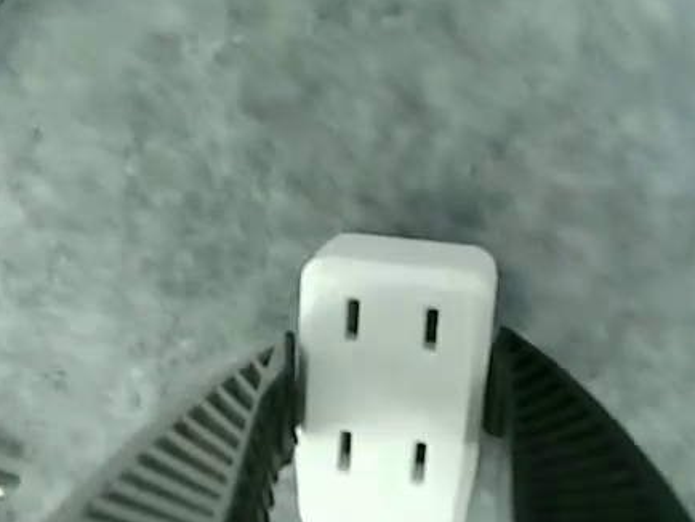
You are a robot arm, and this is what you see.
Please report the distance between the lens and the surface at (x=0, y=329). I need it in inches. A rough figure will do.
about 6 in

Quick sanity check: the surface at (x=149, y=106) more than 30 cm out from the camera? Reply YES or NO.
NO

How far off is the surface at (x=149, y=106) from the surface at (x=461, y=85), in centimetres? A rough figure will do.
about 6 cm

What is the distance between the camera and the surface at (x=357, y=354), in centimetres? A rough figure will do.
about 11 cm

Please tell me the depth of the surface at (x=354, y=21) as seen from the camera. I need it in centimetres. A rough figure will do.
about 12 cm

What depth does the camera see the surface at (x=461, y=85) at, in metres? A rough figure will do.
about 0.12 m

